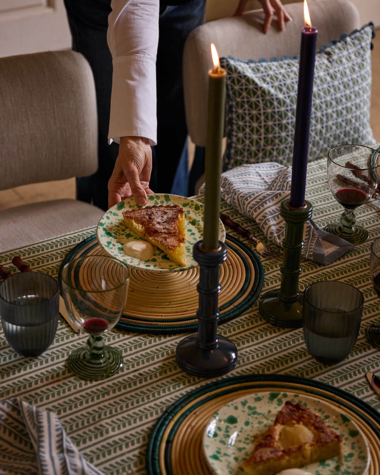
how far away is the green rimmed woven placemat at <192, 320> from the camera in this shot

Approx. 4.7 feet

Find out if the blue striped napkin at <266, 206> is farther than 9.2 feet from the camera
Return a boolean.

False

Give me the depth of pixel <31, 131>.

Approx. 6.9 feet

Give an estimate of the distance between the navy blue wooden candlestick at <207, 338> and the olive green taper candle at <214, 153>.

Approx. 1.0 feet

